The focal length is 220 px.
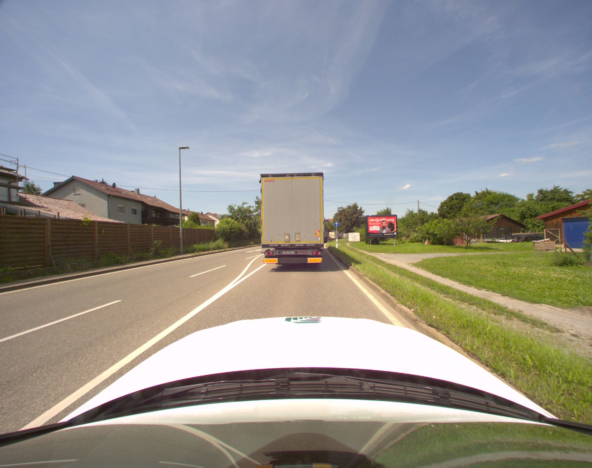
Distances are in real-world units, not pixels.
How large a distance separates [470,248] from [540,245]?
7.19 meters

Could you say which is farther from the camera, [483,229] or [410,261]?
[483,229]

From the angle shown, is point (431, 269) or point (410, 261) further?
point (410, 261)

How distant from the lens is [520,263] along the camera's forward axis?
11541 mm

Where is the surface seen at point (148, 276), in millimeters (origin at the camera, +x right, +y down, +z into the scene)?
(-5783, 1630, 8442)

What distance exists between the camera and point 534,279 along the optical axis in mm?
7790

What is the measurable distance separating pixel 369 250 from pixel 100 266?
22114 mm

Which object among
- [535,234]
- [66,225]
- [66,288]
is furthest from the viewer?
[535,234]

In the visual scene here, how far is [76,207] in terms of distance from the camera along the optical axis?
1024 inches

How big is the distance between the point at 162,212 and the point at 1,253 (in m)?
41.6

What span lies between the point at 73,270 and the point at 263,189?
8400mm

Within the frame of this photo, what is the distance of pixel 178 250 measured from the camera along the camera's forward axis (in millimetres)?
16819

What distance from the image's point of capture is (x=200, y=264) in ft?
37.5

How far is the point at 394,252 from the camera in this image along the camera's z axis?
22.5 m

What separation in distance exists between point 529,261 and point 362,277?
39.7 feet

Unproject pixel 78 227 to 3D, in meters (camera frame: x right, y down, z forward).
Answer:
(-9.58, -0.23, 9.58)

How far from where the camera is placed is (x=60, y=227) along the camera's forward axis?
29.1ft

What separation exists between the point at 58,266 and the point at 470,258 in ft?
69.0

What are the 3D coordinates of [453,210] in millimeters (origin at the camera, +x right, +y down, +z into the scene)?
(41516, -5844, 60142)

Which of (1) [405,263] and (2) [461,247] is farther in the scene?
(2) [461,247]

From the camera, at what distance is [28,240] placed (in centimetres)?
785

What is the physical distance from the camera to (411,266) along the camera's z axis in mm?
12448

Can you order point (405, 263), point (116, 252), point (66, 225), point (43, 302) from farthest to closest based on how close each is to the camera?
point (405, 263)
point (116, 252)
point (66, 225)
point (43, 302)
